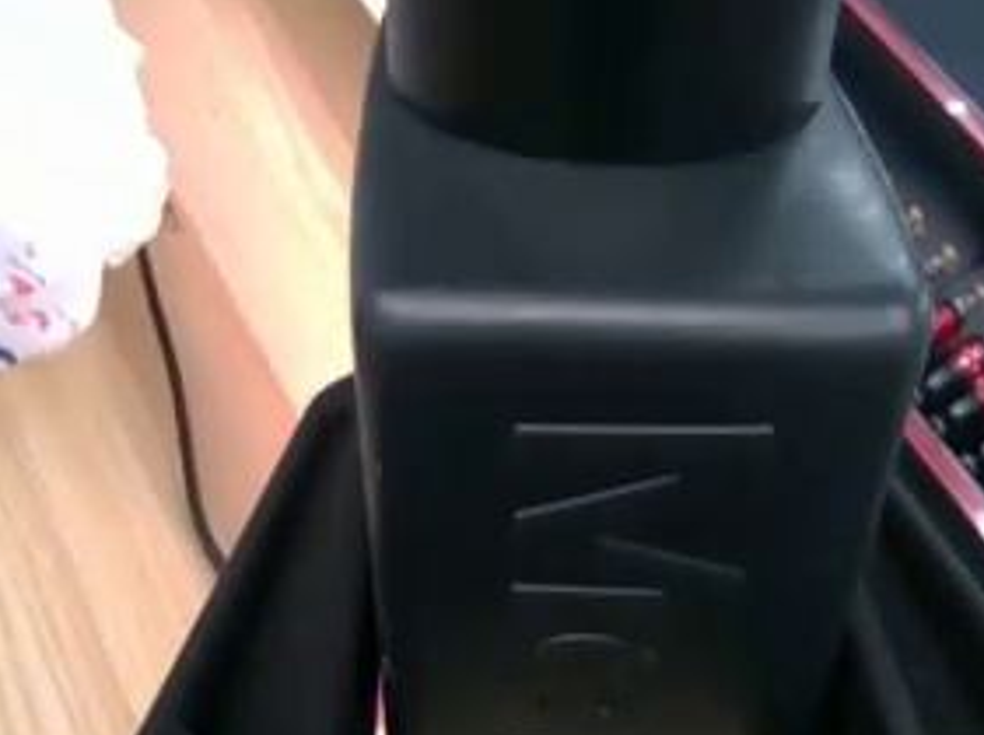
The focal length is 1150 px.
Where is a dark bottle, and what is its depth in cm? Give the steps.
Pixel: (646, 295)
Edges: (362, 423), (901, 423)
Size in pixels = 901 - 362 = 539 px
Physical size ≈ 3.4 cm
Distance = focal length * physical size / size in pixels = 1150 * 3.4 / 539 = 7.3 cm
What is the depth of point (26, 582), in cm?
28.5
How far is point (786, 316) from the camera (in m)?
0.07
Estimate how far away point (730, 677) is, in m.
0.09
